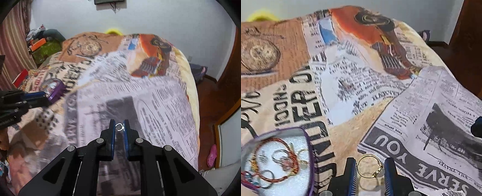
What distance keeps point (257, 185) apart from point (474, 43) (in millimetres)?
2104

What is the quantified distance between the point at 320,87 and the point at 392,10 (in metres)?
1.477

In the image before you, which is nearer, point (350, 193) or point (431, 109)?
point (350, 193)

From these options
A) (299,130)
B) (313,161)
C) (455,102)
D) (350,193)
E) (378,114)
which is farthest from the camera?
(455,102)

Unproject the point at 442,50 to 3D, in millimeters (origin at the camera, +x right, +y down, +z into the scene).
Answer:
(1030, -643, 1973)

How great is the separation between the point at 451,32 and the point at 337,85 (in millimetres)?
2119

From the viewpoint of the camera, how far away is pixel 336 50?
37.3cm

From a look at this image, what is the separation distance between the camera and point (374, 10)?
4.540 feet

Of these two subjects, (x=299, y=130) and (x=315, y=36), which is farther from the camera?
(x=315, y=36)

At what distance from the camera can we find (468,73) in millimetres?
1659

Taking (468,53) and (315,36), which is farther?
(468,53)

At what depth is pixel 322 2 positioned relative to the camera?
1.152 m

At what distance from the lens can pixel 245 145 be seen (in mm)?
162

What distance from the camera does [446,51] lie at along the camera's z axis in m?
1.956

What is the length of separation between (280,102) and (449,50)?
219.4 centimetres

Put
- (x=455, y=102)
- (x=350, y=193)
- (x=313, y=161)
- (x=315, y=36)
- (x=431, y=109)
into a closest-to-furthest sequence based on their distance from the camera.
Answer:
1. (x=350, y=193)
2. (x=313, y=161)
3. (x=431, y=109)
4. (x=455, y=102)
5. (x=315, y=36)

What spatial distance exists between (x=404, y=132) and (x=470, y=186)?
0.102 meters

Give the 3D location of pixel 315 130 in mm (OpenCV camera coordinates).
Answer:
(-62, 42, 218)

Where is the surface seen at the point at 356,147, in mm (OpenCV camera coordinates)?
(-6, 54, 180)

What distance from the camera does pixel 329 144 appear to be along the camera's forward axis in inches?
8.13

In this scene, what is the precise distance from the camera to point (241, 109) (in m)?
0.251

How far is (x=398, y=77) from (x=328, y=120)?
16.4cm

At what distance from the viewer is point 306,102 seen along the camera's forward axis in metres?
0.248
